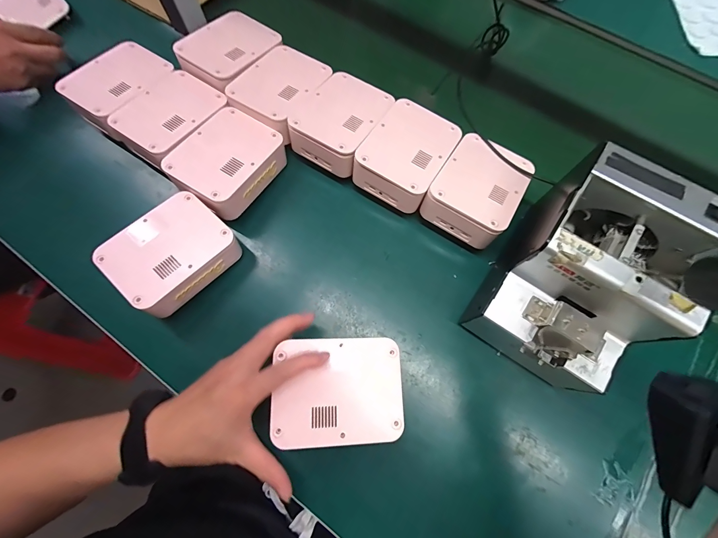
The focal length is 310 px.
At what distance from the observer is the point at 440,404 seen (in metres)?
0.354

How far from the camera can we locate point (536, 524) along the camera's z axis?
313 mm

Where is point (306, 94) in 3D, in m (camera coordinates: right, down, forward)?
(-0.070, -0.232, 0.416)

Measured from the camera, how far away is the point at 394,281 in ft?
1.303

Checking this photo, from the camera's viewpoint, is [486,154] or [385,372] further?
[486,154]

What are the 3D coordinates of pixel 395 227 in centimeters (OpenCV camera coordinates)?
(4.9, -5.5, 41.5)

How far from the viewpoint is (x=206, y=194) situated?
1.192 feet

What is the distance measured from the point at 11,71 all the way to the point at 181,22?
9.71 inches

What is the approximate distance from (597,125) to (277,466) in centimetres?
64.5

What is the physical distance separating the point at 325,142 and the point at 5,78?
0.500 meters

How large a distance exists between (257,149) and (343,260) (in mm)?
178

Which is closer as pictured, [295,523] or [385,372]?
[385,372]

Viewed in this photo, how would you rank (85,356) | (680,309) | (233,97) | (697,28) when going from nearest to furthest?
(680,309), (233,97), (697,28), (85,356)

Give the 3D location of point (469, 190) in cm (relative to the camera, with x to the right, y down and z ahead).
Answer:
(12.9, -9.2, 36.6)

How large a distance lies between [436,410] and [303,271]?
0.750 ft

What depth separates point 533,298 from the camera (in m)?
0.302

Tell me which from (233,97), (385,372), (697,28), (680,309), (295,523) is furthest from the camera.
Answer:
(697,28)

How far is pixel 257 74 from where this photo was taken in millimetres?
420

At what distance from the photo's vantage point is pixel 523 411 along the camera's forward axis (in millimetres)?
349

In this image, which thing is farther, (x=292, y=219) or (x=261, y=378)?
(x=292, y=219)

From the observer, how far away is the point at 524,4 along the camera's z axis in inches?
24.13

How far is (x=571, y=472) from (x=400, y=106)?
469 mm

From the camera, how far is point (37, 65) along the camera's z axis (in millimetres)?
446
